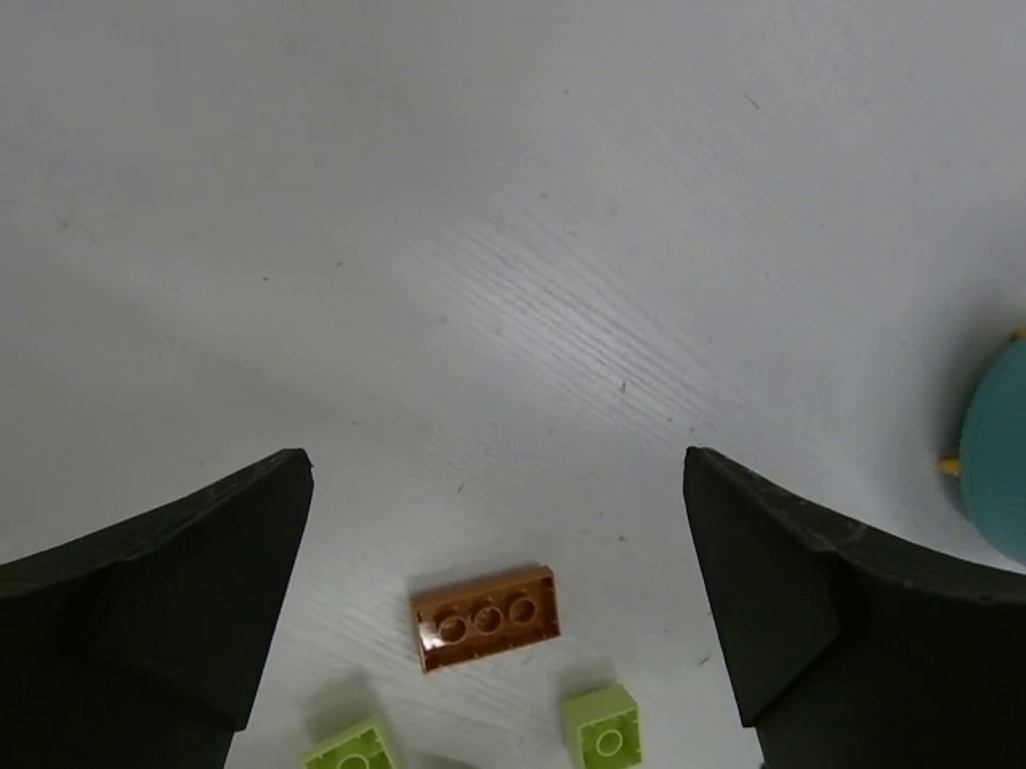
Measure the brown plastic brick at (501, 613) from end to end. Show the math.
True size: about 6.3 cm
Endpoints: (418, 634), (555, 600)
Size in the image = sqrt((555 - 418)^2 + (634 - 600)^2) = 141 px
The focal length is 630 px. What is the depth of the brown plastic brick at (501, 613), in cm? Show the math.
Distance from the camera = focal length * true size / size in the image = 630 * 6.3 / 141 = 28.1 cm
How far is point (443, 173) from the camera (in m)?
0.256
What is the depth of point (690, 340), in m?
0.300
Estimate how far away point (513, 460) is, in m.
0.280
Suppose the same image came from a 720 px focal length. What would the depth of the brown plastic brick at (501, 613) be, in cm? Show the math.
Distance from the camera = focal length * true size / size in the image = 720 * 6.3 / 141 = 32.2 cm
